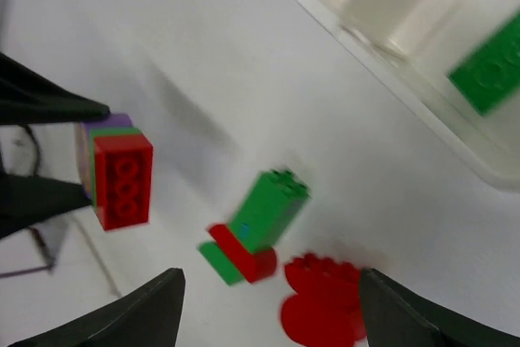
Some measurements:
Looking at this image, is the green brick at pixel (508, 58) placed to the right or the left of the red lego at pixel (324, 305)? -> right
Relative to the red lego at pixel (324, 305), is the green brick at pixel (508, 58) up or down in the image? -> up
